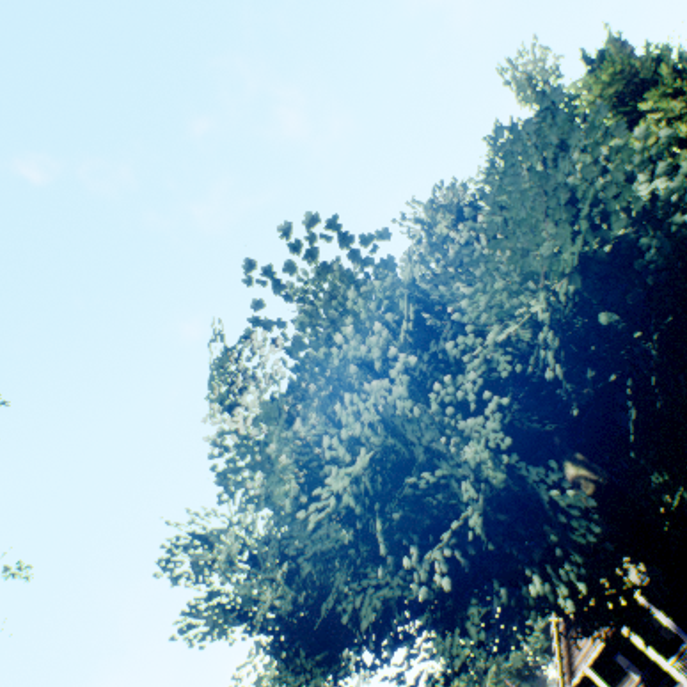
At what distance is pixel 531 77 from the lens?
49.8 m

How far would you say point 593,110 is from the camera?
20.0 feet

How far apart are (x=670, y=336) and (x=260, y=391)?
7445 millimetres

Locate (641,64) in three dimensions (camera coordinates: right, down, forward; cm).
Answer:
(1964, -1830, 3563)

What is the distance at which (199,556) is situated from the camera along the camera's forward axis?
13509mm

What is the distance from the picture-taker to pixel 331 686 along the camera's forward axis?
34.5 ft

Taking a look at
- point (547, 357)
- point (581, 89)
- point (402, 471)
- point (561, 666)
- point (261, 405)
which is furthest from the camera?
point (581, 89)

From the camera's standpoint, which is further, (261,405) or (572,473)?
(261,405)

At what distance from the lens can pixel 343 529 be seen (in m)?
10.4

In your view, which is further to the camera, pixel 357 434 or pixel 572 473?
pixel 572 473

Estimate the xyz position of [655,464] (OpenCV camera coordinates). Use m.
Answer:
(4.98, 1.91, 8.87)

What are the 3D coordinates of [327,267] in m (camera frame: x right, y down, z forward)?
(-0.27, -1.47, 10.83)

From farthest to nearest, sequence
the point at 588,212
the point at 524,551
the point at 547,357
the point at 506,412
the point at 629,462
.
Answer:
the point at 629,462
the point at 506,412
the point at 547,357
the point at 524,551
the point at 588,212

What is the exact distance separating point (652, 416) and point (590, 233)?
3794 millimetres

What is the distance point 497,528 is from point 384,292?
15.3 feet

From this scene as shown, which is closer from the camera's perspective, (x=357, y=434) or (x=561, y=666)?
(x=357, y=434)

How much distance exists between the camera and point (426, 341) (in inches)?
398

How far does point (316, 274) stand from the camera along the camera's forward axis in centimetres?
1133

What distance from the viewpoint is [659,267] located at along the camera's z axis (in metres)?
6.77

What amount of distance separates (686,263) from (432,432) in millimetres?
3897

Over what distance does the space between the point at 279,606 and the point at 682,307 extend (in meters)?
9.60

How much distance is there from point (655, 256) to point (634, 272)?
2.31 feet

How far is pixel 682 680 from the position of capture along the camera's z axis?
78.4 feet
